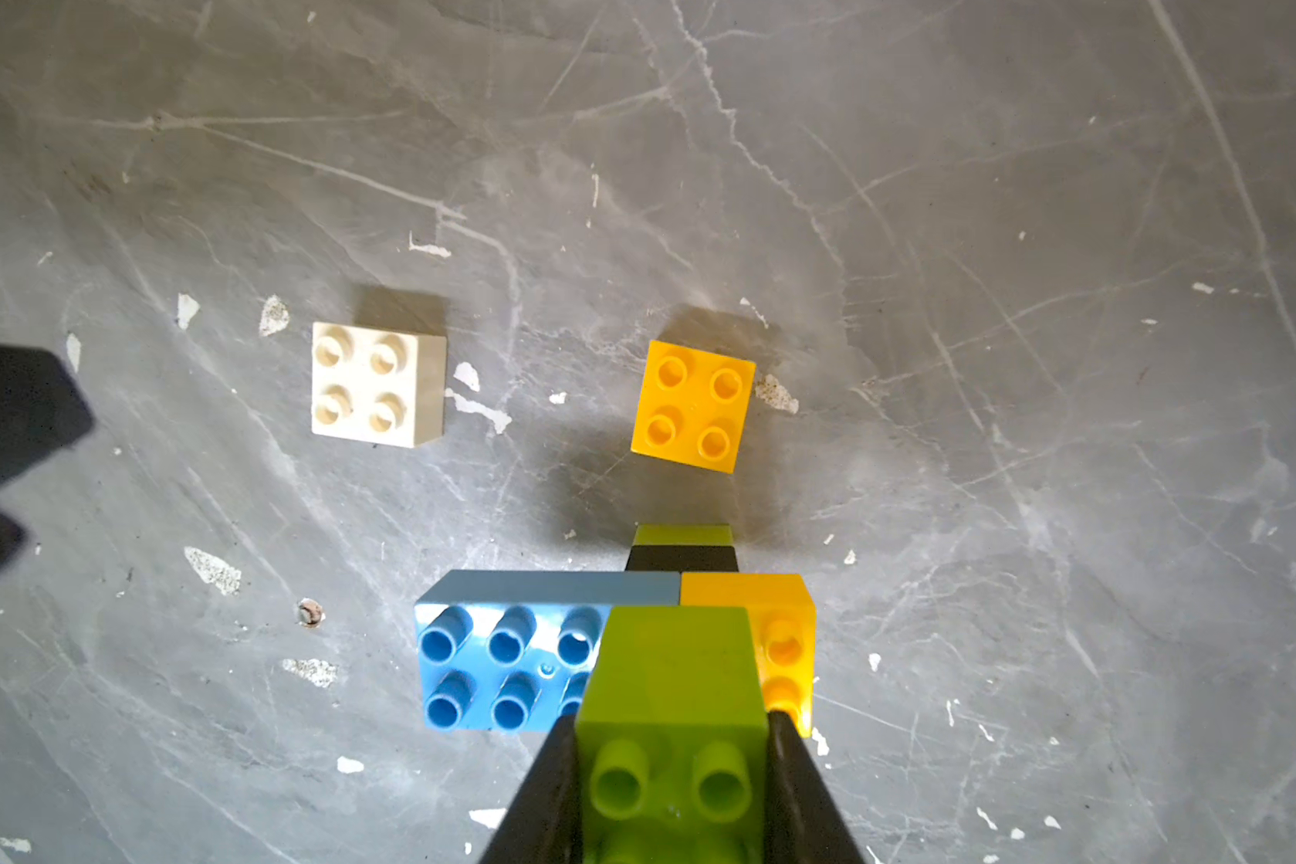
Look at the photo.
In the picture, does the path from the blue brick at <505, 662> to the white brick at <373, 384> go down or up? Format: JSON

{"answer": "up"}

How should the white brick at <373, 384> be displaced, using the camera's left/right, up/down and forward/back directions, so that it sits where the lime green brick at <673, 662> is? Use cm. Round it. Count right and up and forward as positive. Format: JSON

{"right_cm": 8, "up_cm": -5, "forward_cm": -5}

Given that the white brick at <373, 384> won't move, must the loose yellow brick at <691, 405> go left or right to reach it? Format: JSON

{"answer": "left"}

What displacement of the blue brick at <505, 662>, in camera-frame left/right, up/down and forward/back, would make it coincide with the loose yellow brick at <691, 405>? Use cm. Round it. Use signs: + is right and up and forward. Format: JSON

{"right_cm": 4, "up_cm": 6, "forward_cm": 2}

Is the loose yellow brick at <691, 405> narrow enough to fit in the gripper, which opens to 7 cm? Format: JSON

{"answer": true}

